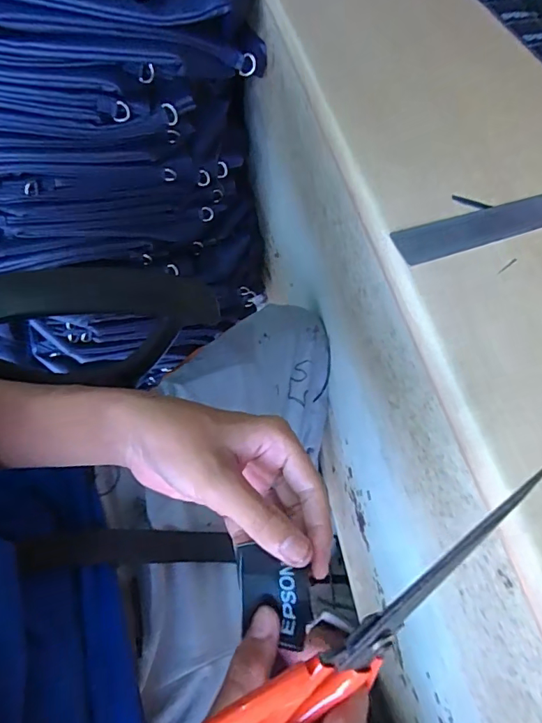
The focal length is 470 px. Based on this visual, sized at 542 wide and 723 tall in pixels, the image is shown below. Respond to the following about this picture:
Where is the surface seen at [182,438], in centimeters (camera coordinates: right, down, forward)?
(-4.7, 4.0, 25.7)

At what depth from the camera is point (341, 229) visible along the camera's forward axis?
460 millimetres

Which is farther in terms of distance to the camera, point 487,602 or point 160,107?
point 160,107

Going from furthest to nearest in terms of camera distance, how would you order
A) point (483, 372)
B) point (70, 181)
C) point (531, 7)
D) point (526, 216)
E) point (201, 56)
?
1. point (70, 181)
2. point (201, 56)
3. point (531, 7)
4. point (526, 216)
5. point (483, 372)

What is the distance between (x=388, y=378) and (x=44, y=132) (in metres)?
0.517

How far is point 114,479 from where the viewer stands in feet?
1.431

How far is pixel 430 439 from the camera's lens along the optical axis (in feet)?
1.179

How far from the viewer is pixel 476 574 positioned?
33.7 centimetres

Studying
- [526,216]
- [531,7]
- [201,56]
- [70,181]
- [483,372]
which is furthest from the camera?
[70,181]

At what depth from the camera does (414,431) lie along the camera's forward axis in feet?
1.288

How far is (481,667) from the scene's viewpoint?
0.368 m

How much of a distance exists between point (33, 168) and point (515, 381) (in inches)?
24.53

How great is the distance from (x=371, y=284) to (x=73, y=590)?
337mm

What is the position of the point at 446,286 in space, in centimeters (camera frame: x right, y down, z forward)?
(11.5, -5.0, 30.0)

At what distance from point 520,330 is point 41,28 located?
0.589 metres

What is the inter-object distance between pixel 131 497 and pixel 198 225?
47.6 centimetres

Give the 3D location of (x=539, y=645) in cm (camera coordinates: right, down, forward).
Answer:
(15.5, 16.2, 28.3)

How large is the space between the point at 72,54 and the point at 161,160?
15.9 cm

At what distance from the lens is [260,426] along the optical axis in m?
0.275

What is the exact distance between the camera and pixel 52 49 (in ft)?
1.694

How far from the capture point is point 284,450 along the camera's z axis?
0.274 m

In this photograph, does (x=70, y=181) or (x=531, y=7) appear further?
(x=70, y=181)
